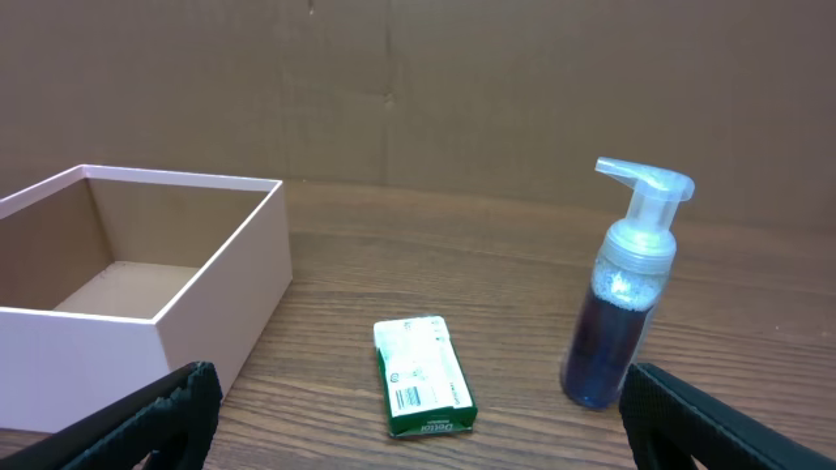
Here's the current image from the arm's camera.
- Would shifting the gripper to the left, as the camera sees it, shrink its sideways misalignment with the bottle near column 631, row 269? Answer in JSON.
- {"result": "no"}
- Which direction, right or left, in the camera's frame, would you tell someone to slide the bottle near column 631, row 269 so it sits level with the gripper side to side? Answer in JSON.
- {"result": "left"}
